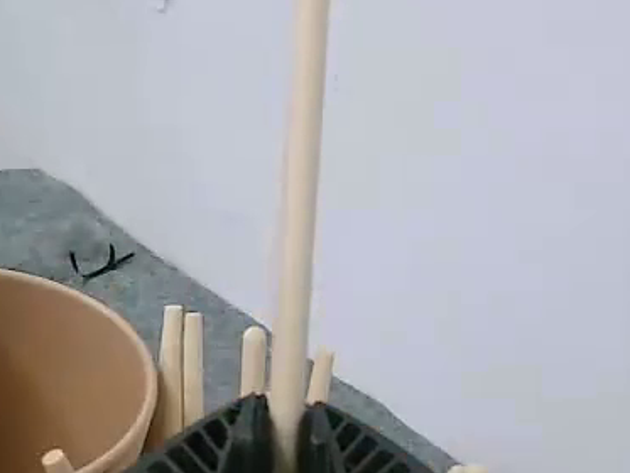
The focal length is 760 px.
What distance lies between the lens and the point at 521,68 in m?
0.383

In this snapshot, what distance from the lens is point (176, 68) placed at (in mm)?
549

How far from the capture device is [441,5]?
406mm

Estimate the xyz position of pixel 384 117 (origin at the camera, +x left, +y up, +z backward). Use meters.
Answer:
(-0.040, 0.069, -0.442)

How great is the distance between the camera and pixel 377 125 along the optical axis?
1.464 ft

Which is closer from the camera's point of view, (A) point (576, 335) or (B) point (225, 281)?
(A) point (576, 335)

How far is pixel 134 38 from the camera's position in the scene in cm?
57.2

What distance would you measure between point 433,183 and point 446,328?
0.086 meters

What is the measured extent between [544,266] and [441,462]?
137 millimetres

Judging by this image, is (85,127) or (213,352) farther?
(85,127)

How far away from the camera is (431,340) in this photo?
0.450m

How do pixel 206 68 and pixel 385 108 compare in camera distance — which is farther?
pixel 206 68

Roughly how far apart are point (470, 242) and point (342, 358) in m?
0.130

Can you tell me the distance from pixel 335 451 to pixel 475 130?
0.319 m

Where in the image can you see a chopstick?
[301, 164]

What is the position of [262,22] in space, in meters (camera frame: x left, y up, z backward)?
(0.033, 0.135, -0.489)

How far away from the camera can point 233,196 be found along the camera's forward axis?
0.537 m

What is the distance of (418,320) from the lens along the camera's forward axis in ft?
1.490
